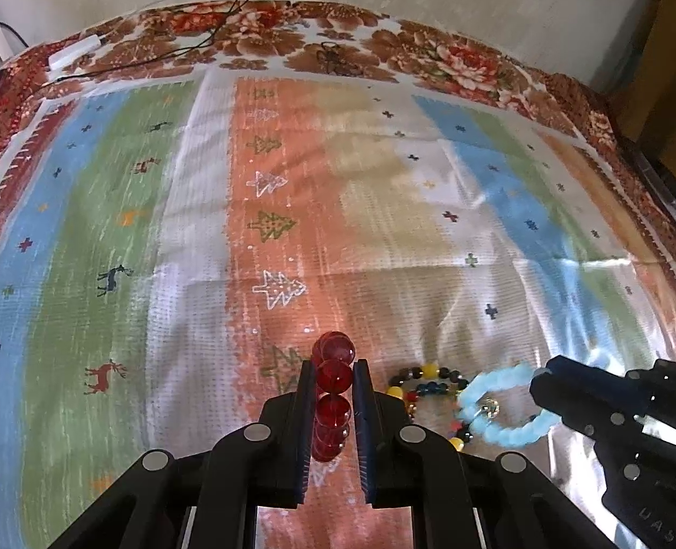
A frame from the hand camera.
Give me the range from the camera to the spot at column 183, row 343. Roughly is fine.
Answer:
About 8 inches
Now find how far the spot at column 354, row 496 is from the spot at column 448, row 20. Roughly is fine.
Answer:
About 42 inches
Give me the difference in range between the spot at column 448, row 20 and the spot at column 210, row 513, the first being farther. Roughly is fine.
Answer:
About 26 inches
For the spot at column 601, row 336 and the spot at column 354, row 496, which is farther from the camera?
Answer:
The spot at column 601, row 336
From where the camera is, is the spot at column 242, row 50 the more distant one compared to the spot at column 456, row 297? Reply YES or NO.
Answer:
YES
